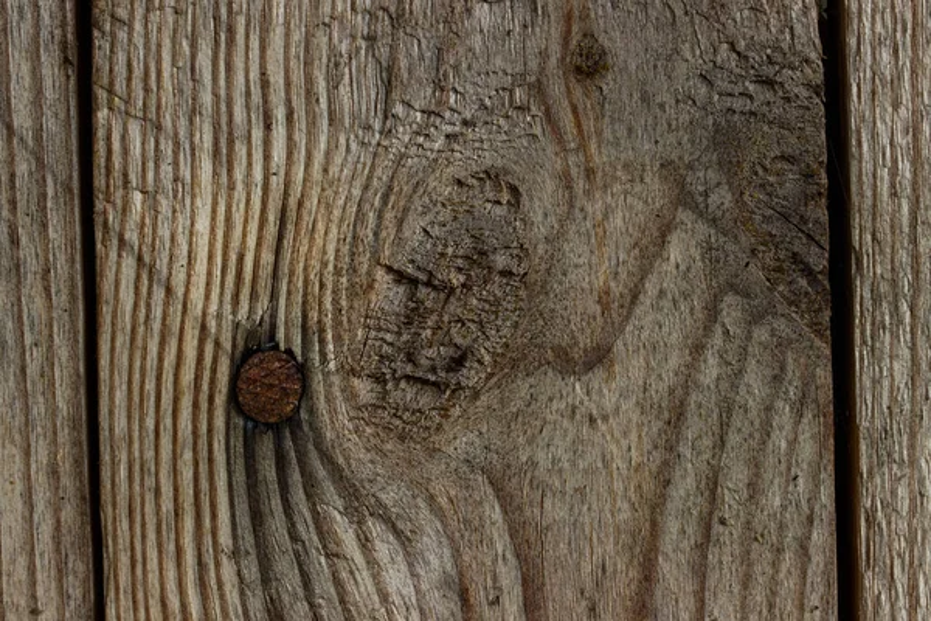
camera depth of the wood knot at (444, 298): 0.209 metres.
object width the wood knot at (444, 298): 0.018 metres.
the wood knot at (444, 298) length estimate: 0.033 metres.
